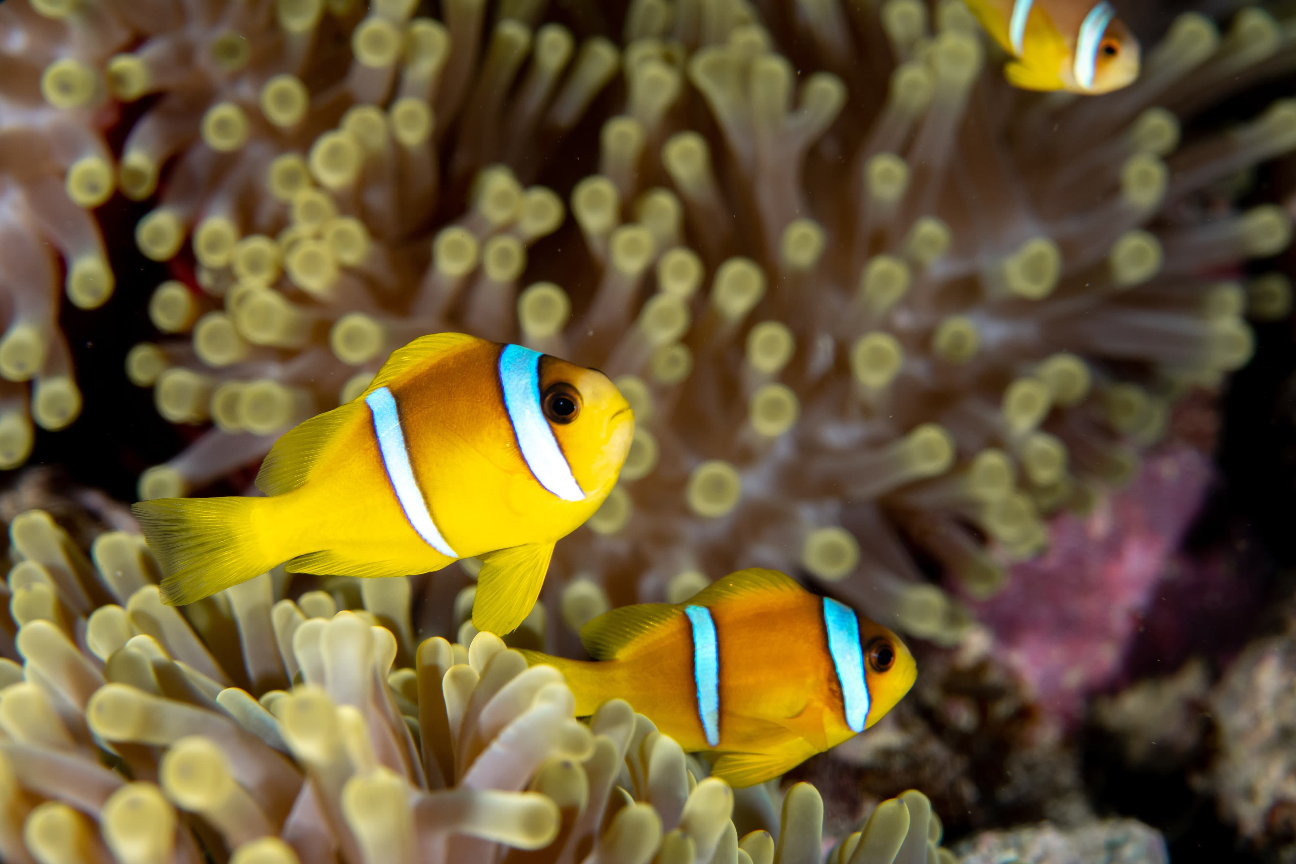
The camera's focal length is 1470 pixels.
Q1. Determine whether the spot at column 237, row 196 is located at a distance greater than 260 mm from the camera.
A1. Yes

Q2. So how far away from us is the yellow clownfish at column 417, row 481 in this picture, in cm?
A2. 23.0 cm

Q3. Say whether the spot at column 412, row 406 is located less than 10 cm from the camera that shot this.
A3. No

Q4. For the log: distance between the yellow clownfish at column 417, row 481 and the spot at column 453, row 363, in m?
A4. 0.019 m

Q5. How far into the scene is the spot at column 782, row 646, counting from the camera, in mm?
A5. 259 mm

